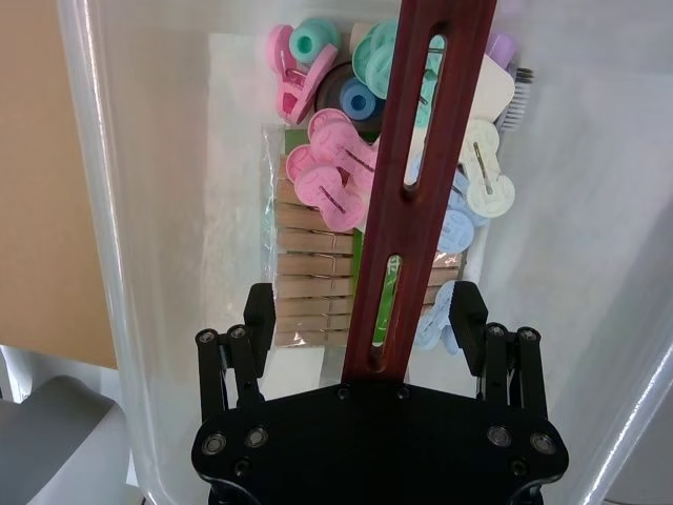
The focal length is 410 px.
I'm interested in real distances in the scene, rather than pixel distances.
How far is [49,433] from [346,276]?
409 millimetres

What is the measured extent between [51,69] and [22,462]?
0.384m

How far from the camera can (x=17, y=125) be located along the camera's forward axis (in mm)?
327

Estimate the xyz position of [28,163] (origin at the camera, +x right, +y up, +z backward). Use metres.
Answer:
(-0.255, 0.075, -0.341)

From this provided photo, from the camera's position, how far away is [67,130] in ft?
1.063

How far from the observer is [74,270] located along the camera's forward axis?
1.256 ft

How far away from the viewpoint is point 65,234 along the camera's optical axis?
0.367 m

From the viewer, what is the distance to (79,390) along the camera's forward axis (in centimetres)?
49.7

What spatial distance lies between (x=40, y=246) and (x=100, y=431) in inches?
8.99

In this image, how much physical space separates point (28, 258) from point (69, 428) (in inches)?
7.87

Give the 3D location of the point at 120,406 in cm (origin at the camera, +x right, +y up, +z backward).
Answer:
(-27.1, -19.4, -51.7)

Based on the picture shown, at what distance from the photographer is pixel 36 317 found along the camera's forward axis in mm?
414

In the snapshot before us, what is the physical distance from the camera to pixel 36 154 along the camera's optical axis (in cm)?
33.6

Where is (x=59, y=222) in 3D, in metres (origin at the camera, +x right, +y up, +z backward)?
(-0.244, 0.027, -0.362)

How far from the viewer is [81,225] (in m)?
0.361

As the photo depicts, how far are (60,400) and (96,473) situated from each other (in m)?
0.096

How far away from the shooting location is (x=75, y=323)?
16.18 inches
